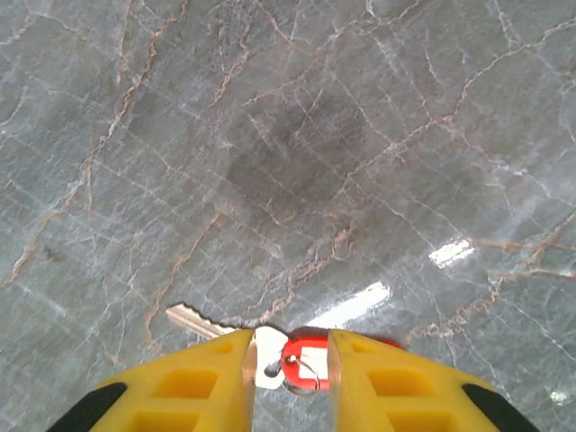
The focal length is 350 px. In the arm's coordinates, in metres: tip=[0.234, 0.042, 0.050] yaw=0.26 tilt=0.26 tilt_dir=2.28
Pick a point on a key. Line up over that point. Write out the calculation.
Key: pixel (193, 319)
Where the gripper would land: (304, 285)
Gap right in the image ≈ -0.042 m
Gap up in the image ≈ -0.016 m
Image right, in the arm's axes = (cos(yaw), sin(yaw)) = (cos(0.26), sin(0.26)) = (0.966, 0.257)
Image up, in the arm's axes = (-sin(yaw), cos(yaw)) = (-0.257, 0.966)
Move = gap right × image right + gap up × image up = -0.042 × (0.966, 0.257) + (-0.016) × (-0.257, 0.966) = (-0.036, -0.026) m
New position = tip + move = (0.234, 0.042) + (-0.036, -0.026) = (0.198, 0.016) m
Length of the move = √((-0.036)² + (-0.026)²) = 0.044 m
Already lined up (within 0.02 m)? 0.044 ≥ 0.02, so no
